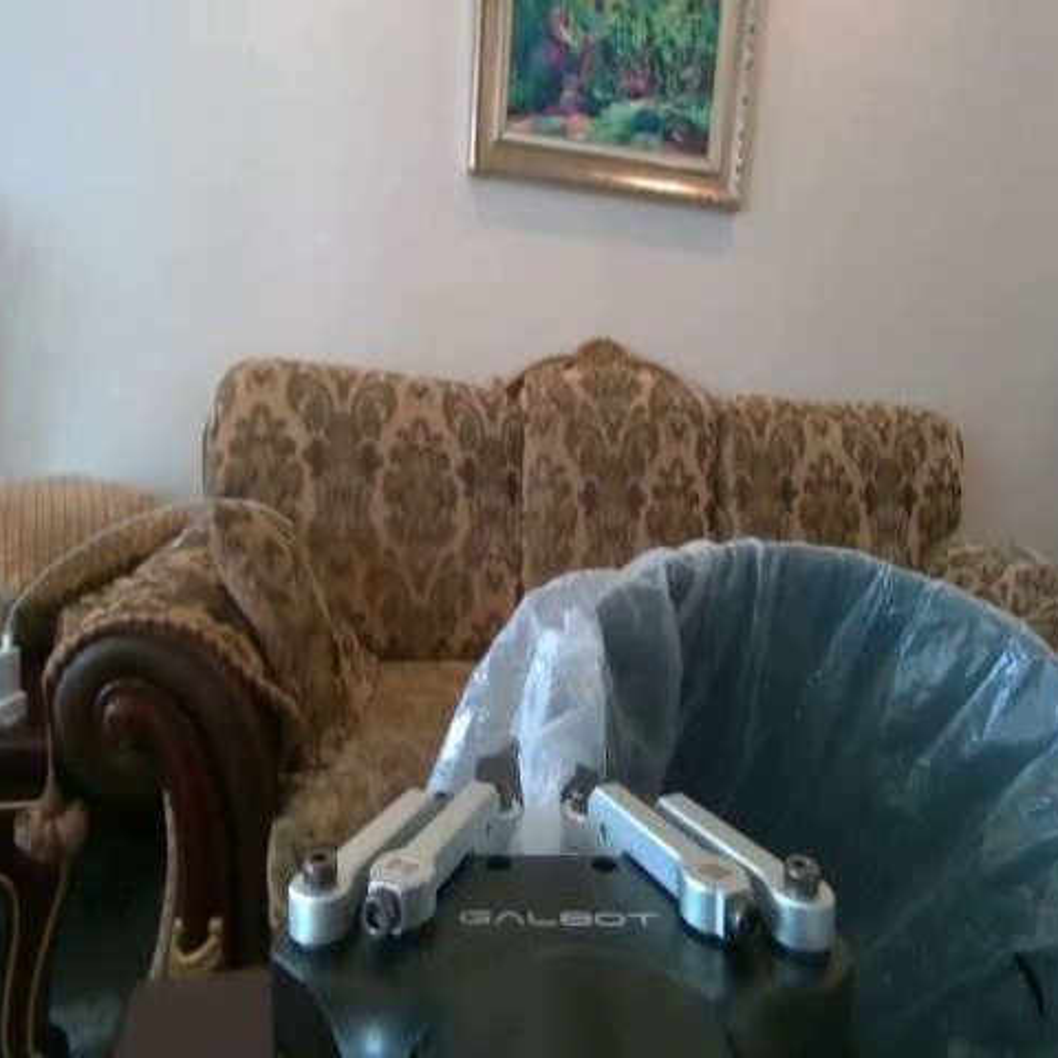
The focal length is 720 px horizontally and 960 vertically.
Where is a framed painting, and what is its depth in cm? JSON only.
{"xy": [624, 98], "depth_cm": 202.4}
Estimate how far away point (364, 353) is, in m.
1.973
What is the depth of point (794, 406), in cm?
198.5
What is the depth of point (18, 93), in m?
1.751
